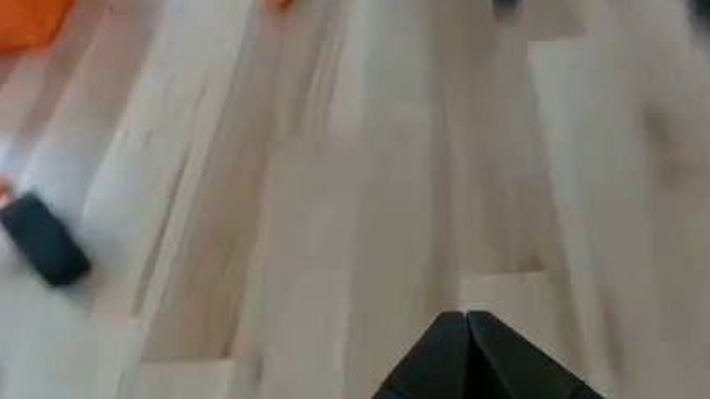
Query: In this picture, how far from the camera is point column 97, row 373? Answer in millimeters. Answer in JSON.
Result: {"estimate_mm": 234}
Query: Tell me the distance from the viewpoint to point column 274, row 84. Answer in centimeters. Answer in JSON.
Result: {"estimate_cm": 32.6}
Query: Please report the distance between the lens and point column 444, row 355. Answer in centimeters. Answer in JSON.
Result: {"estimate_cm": 8.2}
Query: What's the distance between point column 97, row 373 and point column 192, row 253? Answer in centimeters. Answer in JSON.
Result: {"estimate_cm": 6.1}
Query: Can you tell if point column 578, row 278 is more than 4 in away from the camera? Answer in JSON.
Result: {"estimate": true}
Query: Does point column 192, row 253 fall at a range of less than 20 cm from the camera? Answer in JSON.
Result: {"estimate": false}
